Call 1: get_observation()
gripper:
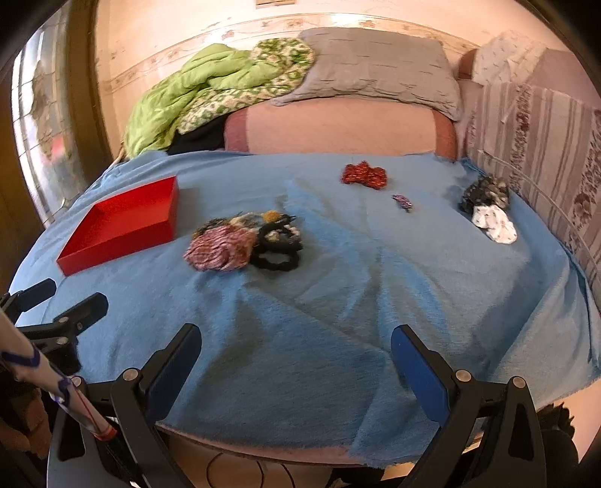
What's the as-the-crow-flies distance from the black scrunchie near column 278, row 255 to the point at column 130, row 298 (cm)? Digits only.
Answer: 19.0
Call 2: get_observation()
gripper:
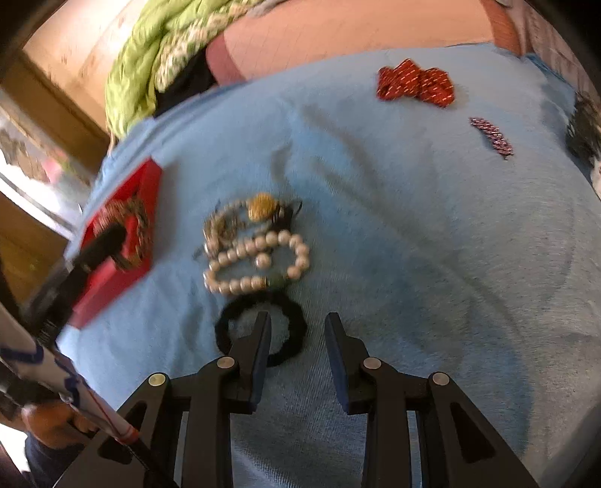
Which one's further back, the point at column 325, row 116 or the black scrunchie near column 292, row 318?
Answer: point at column 325, row 116
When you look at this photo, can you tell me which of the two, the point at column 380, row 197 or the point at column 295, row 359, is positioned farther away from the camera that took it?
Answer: point at column 380, row 197
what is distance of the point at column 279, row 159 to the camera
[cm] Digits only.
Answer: 21.8
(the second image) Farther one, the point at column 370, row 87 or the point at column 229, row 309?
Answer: point at column 370, row 87
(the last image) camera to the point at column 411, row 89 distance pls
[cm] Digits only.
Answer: 16.7
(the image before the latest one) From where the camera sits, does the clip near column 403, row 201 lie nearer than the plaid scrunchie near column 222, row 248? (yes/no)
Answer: No.
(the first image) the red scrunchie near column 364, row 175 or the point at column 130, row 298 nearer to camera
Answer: point at column 130, row 298
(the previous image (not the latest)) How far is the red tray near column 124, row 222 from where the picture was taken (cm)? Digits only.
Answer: 37.2
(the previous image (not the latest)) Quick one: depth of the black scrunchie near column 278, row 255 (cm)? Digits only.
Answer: 26.4
